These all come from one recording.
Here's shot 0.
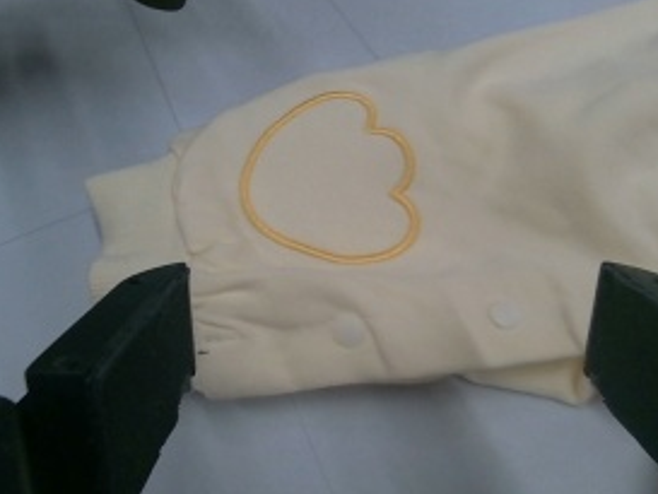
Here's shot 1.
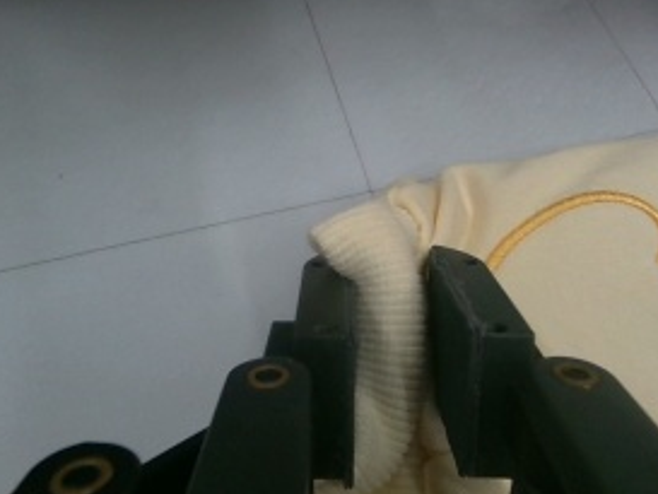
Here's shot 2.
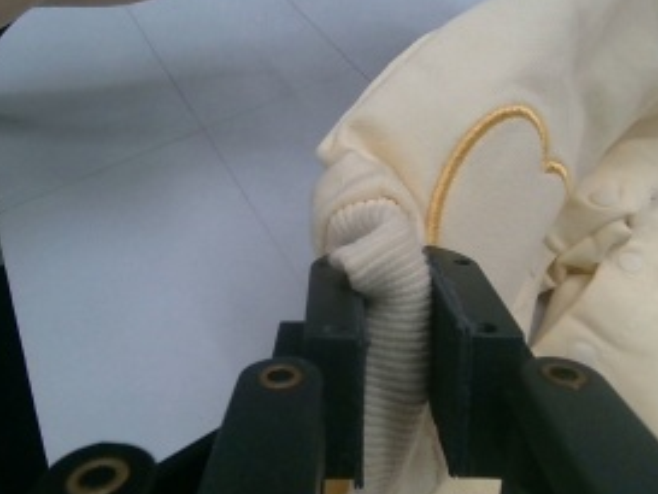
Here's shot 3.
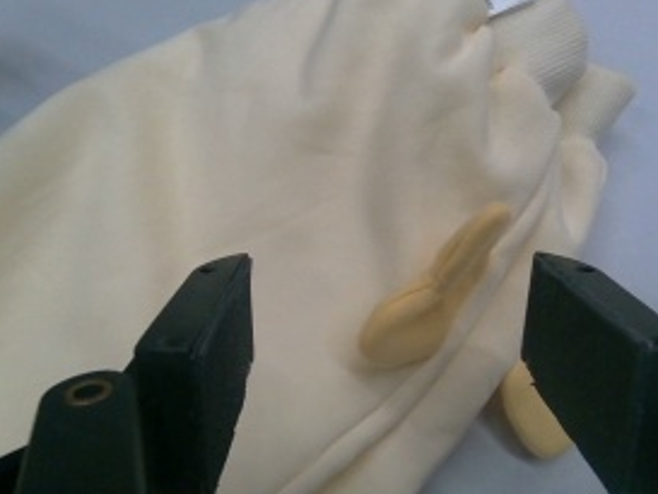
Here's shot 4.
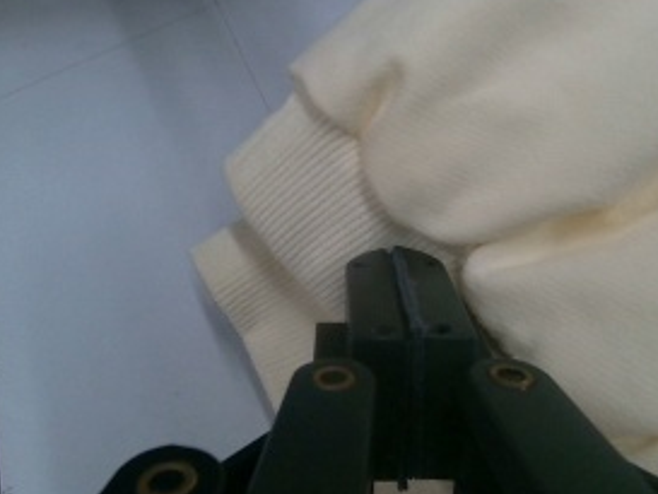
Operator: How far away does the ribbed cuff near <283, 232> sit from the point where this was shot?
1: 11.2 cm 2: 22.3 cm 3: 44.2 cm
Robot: 1: 11.2 cm
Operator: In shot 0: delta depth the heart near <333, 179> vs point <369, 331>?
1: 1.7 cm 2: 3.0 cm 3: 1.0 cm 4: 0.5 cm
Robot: 2: 3.0 cm
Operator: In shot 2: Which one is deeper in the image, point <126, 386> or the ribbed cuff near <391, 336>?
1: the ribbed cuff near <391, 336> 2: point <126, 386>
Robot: 2: point <126, 386>
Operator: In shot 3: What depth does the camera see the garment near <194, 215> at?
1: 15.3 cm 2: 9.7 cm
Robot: 1: 15.3 cm
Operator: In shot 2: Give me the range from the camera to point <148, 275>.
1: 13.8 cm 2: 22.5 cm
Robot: 2: 22.5 cm
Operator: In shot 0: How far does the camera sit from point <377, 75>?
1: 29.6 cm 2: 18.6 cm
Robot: 2: 18.6 cm
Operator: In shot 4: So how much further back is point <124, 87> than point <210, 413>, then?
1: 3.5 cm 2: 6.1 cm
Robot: 2: 6.1 cm
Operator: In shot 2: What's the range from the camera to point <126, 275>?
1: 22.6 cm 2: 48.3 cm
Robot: 1: 22.6 cm
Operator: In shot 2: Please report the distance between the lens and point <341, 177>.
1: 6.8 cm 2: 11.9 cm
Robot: 2: 11.9 cm
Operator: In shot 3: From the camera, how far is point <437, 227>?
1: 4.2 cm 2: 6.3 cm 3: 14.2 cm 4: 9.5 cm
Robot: 3: 14.2 cm
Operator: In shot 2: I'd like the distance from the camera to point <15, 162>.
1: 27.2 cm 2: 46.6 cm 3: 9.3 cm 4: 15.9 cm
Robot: 1: 27.2 cm
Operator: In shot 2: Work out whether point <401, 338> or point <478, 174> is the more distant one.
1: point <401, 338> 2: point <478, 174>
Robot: 2: point <478, 174>
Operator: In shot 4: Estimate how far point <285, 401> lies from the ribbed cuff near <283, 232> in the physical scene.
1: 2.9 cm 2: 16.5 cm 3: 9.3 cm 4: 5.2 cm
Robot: 4: 5.2 cm
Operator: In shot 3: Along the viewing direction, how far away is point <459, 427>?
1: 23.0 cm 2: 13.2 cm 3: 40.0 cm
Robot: 2: 13.2 cm
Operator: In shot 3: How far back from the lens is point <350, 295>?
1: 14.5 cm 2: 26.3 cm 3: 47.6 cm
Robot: 1: 14.5 cm
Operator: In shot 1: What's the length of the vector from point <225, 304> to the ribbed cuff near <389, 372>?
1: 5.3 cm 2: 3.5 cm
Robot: 1: 5.3 cm
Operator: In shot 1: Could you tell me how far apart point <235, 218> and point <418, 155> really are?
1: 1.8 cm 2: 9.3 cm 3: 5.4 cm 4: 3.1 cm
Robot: 3: 5.4 cm
